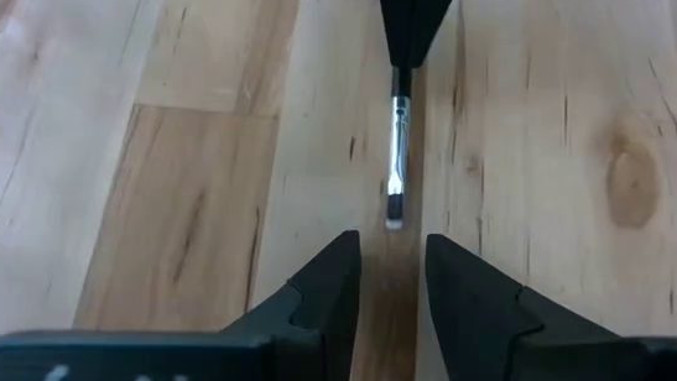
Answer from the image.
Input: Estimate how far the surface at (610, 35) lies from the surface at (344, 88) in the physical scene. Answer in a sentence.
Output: From the surface at (344, 88) to the surface at (610, 35) it is 3.8 inches.
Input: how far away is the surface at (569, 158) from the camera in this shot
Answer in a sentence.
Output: Seen from the camera, the surface at (569, 158) lies at a depth of 4.7 inches.
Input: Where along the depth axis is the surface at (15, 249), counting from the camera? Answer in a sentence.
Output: Measured from the camera, the surface at (15, 249) is 4.3 inches away.
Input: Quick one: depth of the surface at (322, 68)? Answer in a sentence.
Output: The picture puts the surface at (322, 68) at a depth of 5.0 inches.
